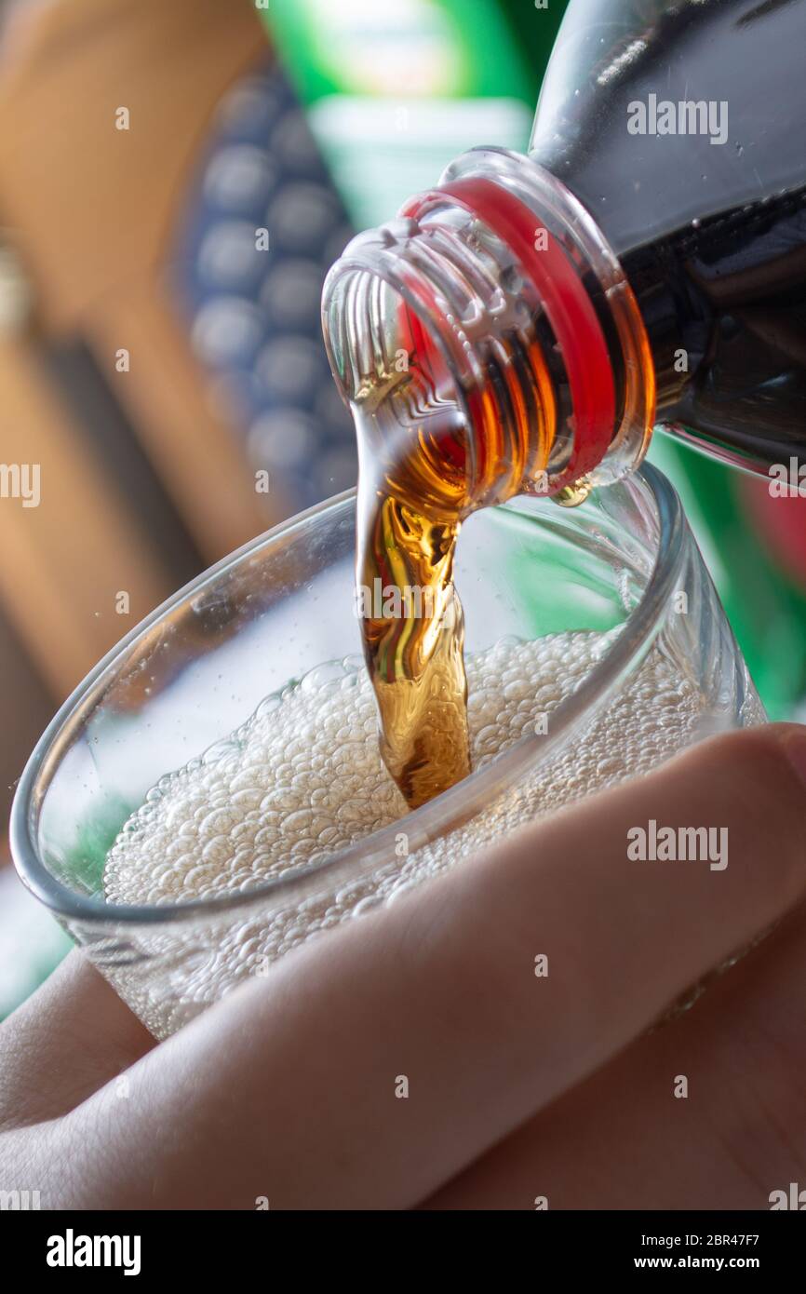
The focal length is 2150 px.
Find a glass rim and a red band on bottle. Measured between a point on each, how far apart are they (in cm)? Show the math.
Glass rim: at (377, 842), depth ≈ 19.3 cm
Red band on bottle: at (557, 307), depth ≈ 20.0 cm
Difference in the image plane ≈ 5.2 cm
Depth difference = 20.0 − 19.3 = 0.7 cm
Total distance = √(difference in the image plane² + depth difference²) = √(5.2² + 0.7²) = 5.2 cm
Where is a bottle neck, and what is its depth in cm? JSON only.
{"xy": [496, 330], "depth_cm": 20.3}
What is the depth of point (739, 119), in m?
0.21
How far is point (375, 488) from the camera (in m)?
0.22
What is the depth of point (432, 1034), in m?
0.19
